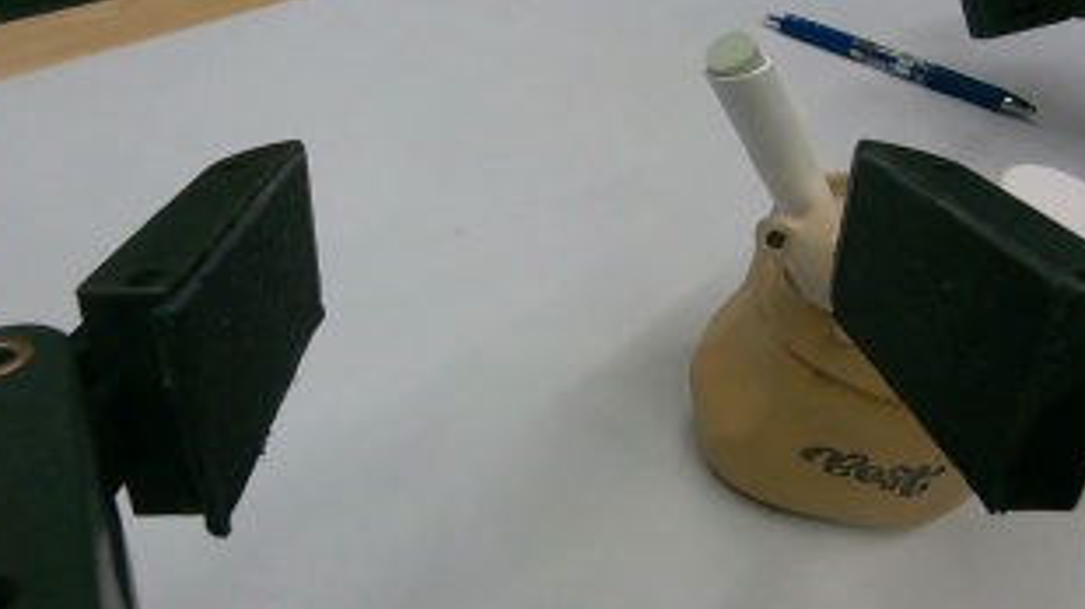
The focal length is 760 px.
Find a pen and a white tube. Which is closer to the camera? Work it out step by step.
Pen: at (820, 36), depth: about 43.6 cm
White tube: at (743, 78), depth: about 15.1 cm
Compare the depths: 15.1 < 43.6
Answer: white tube
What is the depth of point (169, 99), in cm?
35.7
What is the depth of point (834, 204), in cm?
16.9
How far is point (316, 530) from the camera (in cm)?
20.5
